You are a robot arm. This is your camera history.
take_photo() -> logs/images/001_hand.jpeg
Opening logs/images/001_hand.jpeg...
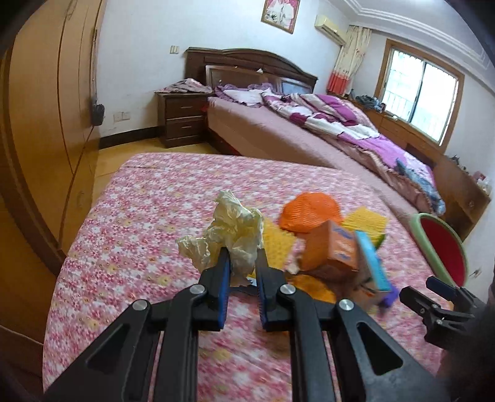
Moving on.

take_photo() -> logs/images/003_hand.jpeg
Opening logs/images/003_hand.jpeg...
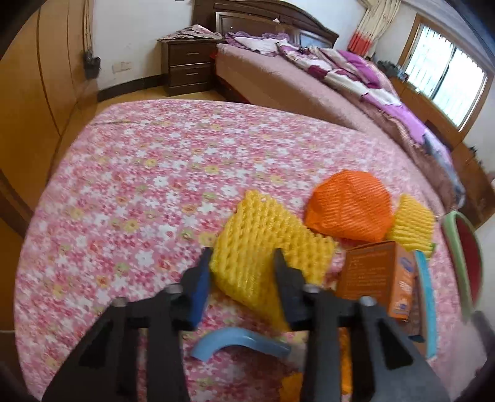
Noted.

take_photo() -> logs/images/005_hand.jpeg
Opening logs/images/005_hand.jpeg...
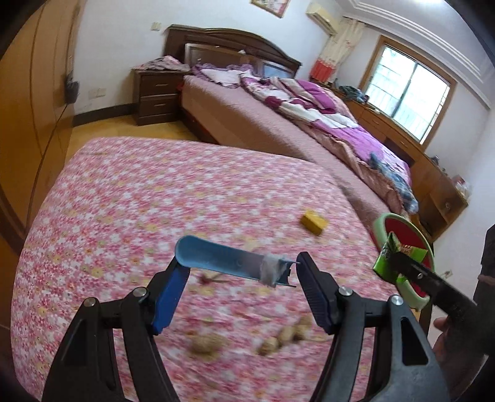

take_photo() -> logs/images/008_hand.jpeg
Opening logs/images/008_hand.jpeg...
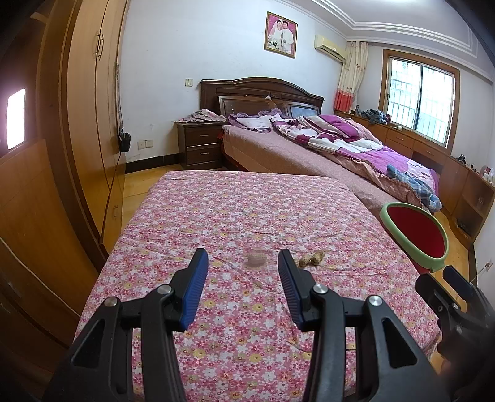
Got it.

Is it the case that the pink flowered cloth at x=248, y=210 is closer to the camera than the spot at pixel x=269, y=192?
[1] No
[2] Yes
2
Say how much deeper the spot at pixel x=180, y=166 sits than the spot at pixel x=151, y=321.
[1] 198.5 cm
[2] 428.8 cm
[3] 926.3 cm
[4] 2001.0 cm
1
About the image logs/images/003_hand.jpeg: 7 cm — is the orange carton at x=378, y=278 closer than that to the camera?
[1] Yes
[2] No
2
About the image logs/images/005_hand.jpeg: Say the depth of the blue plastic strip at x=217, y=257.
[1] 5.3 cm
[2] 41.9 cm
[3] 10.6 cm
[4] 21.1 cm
3
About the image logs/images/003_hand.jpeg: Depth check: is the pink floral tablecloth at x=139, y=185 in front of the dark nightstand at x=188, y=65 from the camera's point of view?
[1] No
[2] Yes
2
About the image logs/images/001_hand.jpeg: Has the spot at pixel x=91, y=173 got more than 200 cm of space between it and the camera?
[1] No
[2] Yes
1
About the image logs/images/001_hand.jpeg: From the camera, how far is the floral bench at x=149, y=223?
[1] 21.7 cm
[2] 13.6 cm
1
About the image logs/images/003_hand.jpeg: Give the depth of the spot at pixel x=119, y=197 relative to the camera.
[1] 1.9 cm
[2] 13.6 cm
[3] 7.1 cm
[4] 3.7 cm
2
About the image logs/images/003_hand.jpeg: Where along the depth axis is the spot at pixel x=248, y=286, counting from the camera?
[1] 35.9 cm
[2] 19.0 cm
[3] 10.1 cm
3
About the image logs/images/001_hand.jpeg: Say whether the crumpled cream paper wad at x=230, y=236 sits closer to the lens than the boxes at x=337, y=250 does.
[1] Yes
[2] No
1
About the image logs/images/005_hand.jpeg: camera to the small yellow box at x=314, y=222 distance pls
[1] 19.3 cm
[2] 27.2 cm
2
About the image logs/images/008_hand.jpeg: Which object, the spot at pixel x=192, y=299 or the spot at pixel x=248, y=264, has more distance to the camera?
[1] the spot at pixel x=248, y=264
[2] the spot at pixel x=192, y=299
1
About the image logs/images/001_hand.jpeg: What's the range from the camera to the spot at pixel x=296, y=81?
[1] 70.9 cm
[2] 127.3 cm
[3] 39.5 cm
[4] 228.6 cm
4
